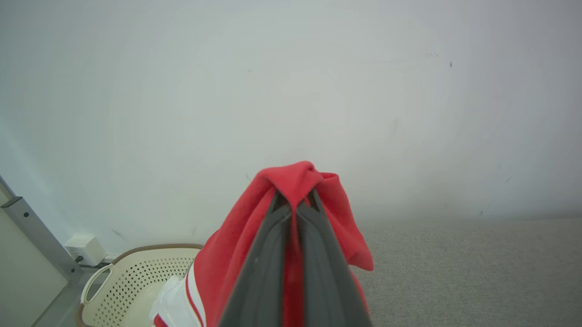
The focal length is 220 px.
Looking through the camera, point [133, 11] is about 0.354m away.
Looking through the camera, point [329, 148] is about 0.420m away.
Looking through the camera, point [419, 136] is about 0.401m away.
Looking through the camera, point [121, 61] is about 0.384m away.
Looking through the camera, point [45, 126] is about 0.438m away.
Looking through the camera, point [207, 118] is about 0.412m away.
